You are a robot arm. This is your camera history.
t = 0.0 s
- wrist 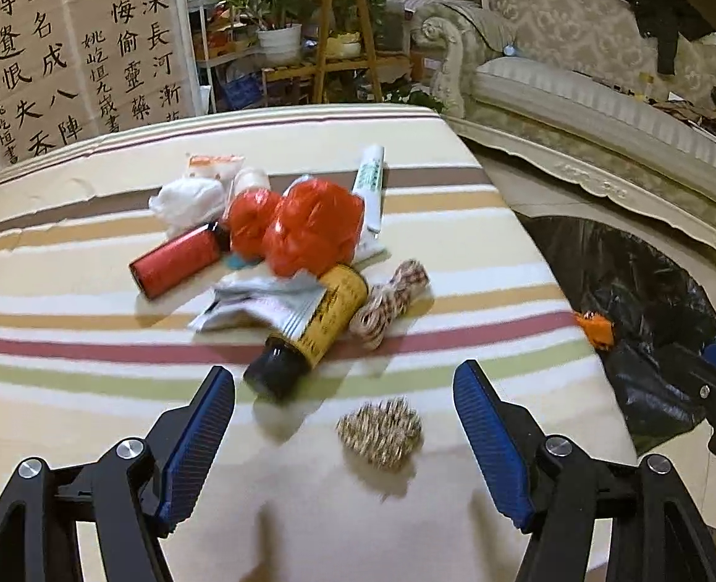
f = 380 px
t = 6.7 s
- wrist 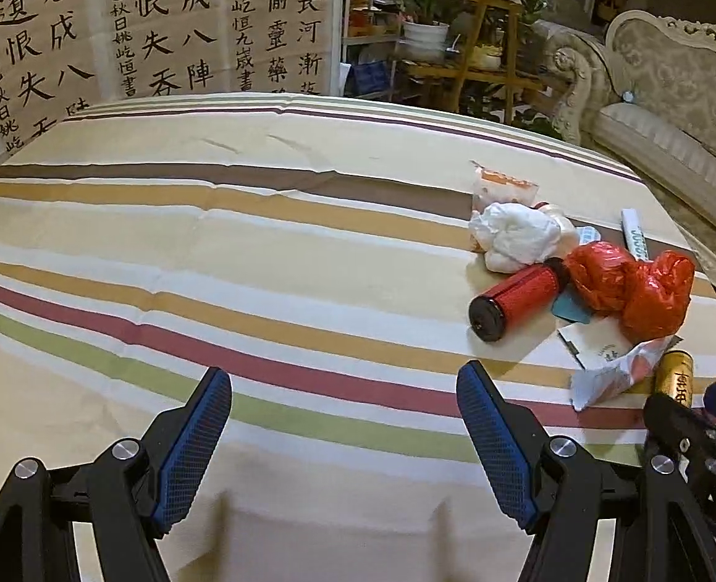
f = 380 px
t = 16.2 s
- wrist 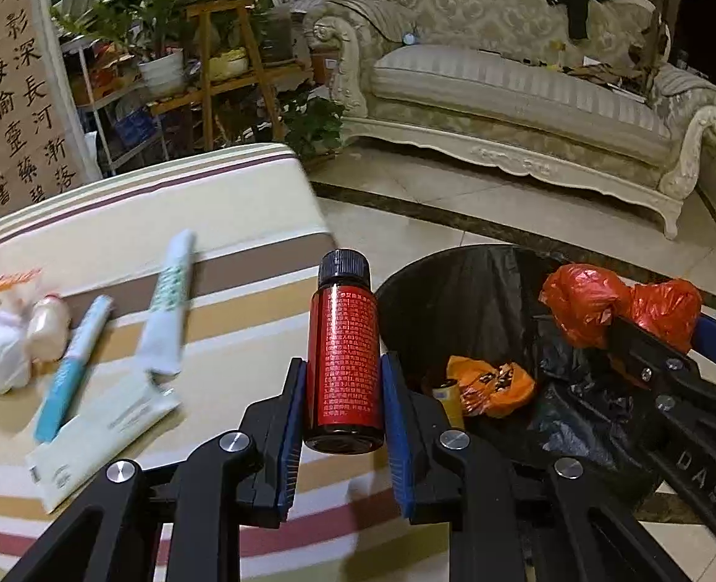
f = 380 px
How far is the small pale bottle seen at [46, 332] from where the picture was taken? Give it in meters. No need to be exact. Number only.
0.16
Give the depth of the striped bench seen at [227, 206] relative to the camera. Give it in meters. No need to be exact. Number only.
0.27
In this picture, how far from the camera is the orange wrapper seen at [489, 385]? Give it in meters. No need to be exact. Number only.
0.31
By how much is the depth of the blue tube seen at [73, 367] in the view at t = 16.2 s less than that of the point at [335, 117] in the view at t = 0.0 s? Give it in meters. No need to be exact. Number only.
0.22
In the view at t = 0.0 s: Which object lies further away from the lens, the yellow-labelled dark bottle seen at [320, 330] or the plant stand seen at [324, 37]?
plant stand
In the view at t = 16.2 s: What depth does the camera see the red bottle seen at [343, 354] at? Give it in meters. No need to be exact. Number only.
0.11
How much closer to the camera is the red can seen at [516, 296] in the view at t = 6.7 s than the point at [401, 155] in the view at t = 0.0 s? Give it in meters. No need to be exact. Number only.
0.14
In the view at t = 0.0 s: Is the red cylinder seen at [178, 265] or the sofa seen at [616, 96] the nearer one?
red cylinder
